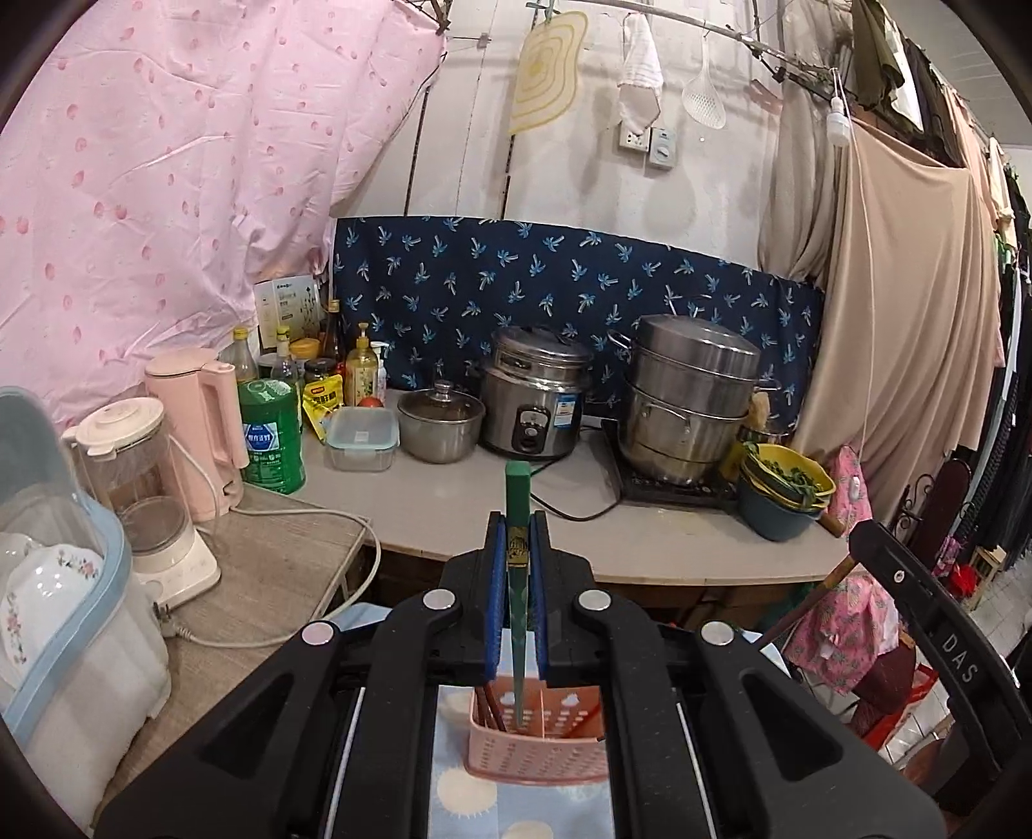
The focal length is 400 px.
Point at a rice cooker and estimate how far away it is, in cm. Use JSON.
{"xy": [535, 374], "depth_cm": 80.2}
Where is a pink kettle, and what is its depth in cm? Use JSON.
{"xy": [195, 386], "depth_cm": 40.8}
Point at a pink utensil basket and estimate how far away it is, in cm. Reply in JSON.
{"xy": [535, 756], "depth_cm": 25.2}
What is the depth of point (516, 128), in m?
0.763
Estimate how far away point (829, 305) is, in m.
0.846
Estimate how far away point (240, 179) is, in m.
0.541
